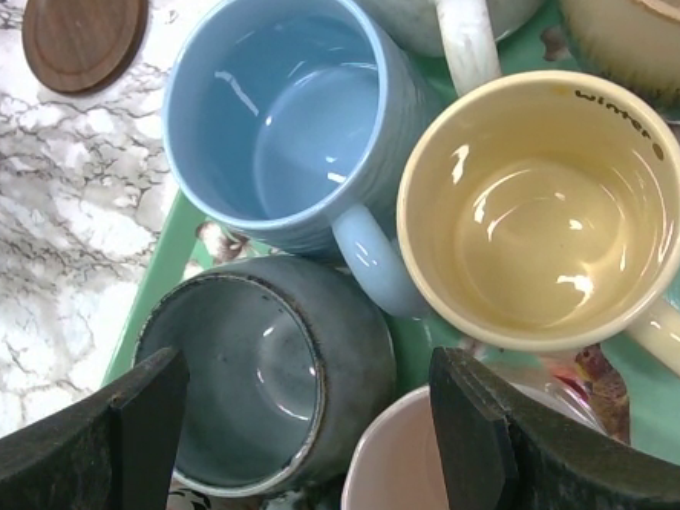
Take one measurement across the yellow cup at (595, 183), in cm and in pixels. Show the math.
True span ~ 7.6 cm
Opposite edges: (554, 351), (620, 87)
Span in pixels = sqrt((620 - 554)**2 + (351 - 87)**2) = 272 px
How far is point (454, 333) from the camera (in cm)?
27.2
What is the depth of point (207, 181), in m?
0.237
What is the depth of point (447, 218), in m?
0.231
